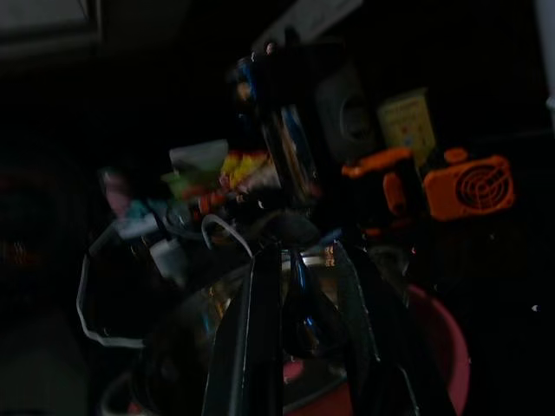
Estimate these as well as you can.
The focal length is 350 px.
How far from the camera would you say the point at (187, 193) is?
44.5 inches
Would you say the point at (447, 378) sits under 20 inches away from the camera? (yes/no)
Yes
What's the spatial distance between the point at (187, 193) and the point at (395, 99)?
31.4 inches
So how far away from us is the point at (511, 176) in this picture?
13.7 inches
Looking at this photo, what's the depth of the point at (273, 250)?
3.7 inches
